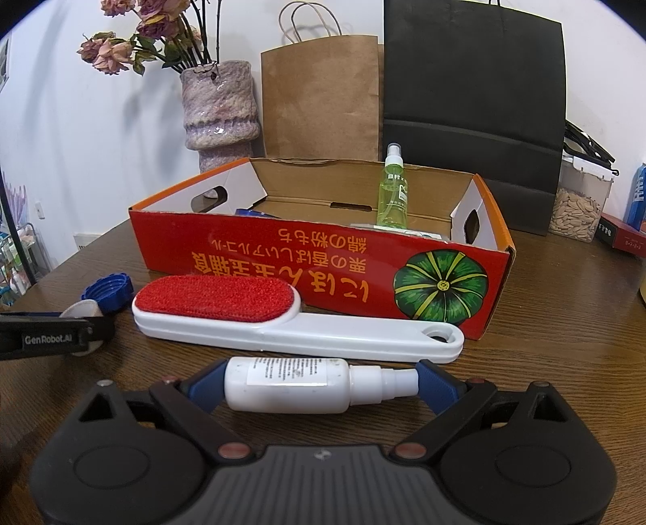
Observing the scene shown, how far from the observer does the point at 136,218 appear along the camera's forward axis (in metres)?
0.24

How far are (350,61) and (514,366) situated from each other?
0.44 metres

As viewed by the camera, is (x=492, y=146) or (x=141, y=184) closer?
(x=492, y=146)

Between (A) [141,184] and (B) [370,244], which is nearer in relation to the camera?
(B) [370,244]

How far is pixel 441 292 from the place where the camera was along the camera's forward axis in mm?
177

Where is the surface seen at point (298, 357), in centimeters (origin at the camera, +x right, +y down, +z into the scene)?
(-1.6, 4.1, 18.3)

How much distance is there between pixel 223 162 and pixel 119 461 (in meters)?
0.50

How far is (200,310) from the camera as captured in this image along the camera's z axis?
18.1cm

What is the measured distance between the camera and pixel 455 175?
0.33m

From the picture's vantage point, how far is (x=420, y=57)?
0.28m

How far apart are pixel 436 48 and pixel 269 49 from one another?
30.9cm

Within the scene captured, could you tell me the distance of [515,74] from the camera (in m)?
0.25

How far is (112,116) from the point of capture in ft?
1.85

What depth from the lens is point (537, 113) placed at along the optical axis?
0.860 feet

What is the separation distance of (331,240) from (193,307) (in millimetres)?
99

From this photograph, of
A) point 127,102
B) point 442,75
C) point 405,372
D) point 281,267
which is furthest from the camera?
point 127,102

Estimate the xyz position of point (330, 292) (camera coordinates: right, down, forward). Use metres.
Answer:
(0.004, 0.001, 0.211)
